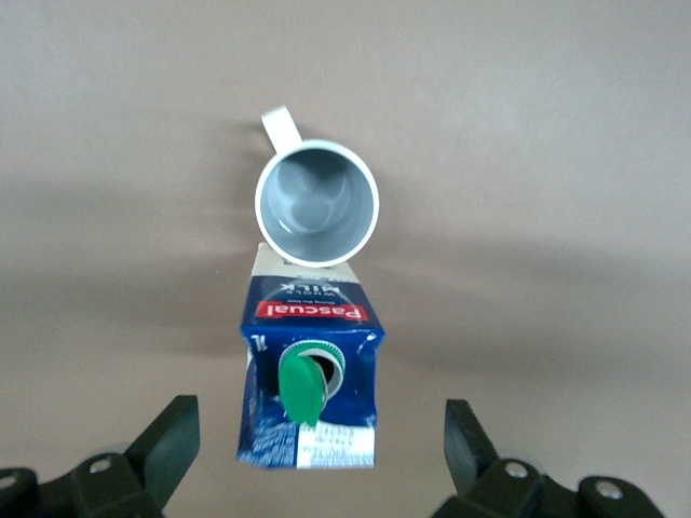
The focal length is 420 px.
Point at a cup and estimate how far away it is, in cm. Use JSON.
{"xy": [316, 203], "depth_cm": 36.4}
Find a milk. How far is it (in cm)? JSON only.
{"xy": [312, 378], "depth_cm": 18.0}
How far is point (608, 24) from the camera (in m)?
0.36
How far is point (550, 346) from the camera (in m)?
0.44
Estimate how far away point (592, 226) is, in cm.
41.2
